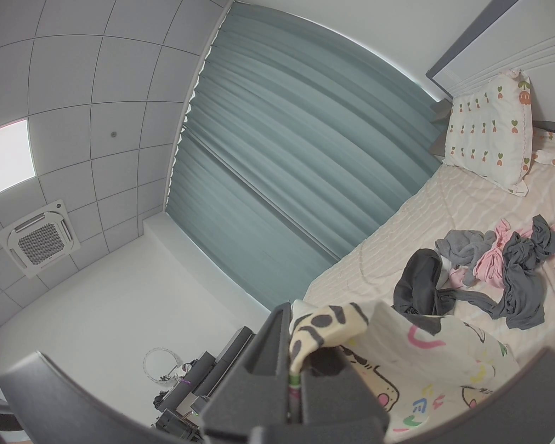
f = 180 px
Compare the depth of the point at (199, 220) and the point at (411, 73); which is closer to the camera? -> the point at (411, 73)
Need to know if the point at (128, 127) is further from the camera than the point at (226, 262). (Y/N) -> N
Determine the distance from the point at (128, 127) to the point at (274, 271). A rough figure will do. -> 8 ft
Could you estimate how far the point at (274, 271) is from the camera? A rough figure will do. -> 8 ft
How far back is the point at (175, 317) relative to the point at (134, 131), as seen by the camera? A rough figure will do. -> 3 ft
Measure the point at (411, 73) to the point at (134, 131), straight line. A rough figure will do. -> 9 ft
